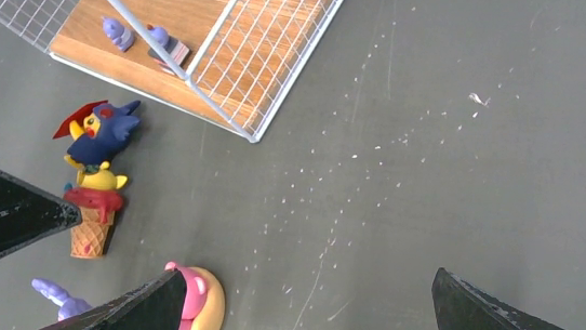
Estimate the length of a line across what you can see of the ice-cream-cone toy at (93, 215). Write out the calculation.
Real span: about 5.2 cm
Edges: (93, 189), (93, 258)
Span in pixels = 258 - 189 = 69 px
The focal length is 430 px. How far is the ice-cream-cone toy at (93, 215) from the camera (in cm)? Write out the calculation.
Distance from the camera = focal length * real span / span in pixels = 430 * 5.2 / 69 = 32.4 cm
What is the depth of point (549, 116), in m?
0.236
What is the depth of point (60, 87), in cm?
42.8
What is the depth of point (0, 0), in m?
0.536
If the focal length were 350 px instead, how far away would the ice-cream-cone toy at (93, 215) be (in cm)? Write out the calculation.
Distance from the camera = focal length * real span / span in pixels = 350 * 5.2 / 69 = 26.4 cm
